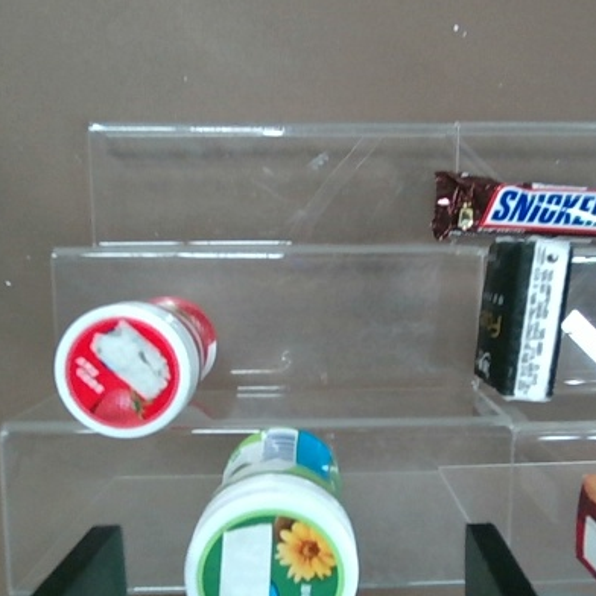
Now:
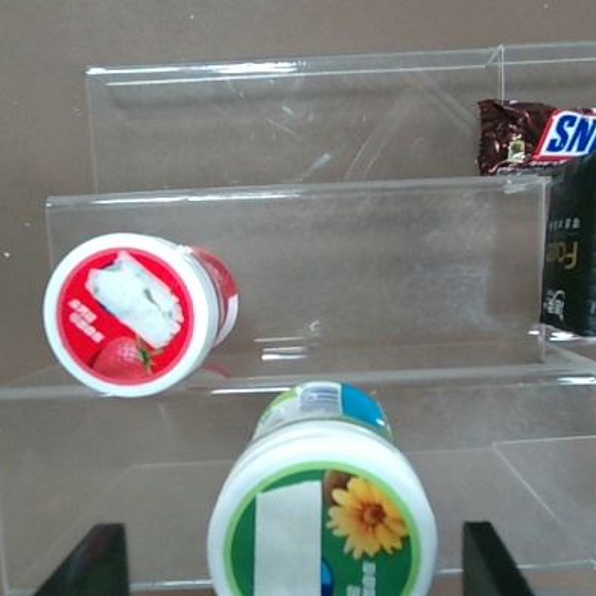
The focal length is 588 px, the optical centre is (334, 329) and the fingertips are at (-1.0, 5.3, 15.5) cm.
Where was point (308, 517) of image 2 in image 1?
[261, 551]
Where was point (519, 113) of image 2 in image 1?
[469, 185]
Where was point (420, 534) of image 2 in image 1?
[344, 565]
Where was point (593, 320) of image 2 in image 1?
[510, 382]
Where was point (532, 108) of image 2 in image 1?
[481, 182]
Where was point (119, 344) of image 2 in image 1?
[116, 395]
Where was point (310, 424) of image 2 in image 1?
[267, 477]
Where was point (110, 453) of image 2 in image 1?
[104, 478]
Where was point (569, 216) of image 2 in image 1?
[497, 292]
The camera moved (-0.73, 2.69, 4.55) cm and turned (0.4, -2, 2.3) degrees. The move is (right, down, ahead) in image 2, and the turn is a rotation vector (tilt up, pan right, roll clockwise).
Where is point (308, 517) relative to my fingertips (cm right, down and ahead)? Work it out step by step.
Same point in image 1: (261, 551)
Lens distortion: small
Corrected for the turn = (261, 551) rotated by (-0.4, 2, -2.3) degrees = (291, 557)
Shift in y = 557 - 517 = 40 px
Pixels from centre = 557 - 329 = 228 px
Depth = (focal length × move down - pixels from centre × move ahead) / shift = (588 × 2.69 - 228 × 4.55) / 40 = (1581.72 - 1037.4) / 40 = 544.32 / 40 = 13.6 cm
Right of the camera = (x - centre x) × depth / focal length = (308 - 334) × 13.6 / 588 = -0.6 cm
Down from the camera = (y - centre y) × depth / focal length = (517 - 329) × 13.6 / 588 = 4.3 cm
From the fingertips = (right, down, depth) - fingertips = (-0.6, 4.3, 13.6) - (-1.0, 5.3, 15.5) = (0.4, -1.0, -1.9) cm
Between the fingers? maybe
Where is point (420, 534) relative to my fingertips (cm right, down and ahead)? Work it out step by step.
Same point in image 1: (344, 565)
Lens distortion: small
Corrected for the turn = (344, 565) rotated by (-0.4, 2, -2.3) degrees = (374, 569)
Shift in x = 374 - 420 = -46 px
Pixels from centre = 374 - 334 = 40 px
Depth = (focal length × move right - pixels from centre × move ahead) / shift = (588 × (-0.73) - 40 × 4.55) / (-46) = (-429.24 - 182) / (-46) = -611.24 / (-46) = 13.3 cm
Right of the camera = (x - centre x) × depth / focal length = (420 - 334) × 13.3 / 588 = 1.9 cm
Down from the camera = (y - centre y) × depth / focal length = (534 - 329) × 13.3 / 588 = 4.6 cm
From the fingertips = (right, down, depth) - fingertips = (1.9, 4.6, 13.3) - (-1.0, 5.3, 15.5) = (2.9, -0.7, -2.2) cm
Between the fingers? maybe
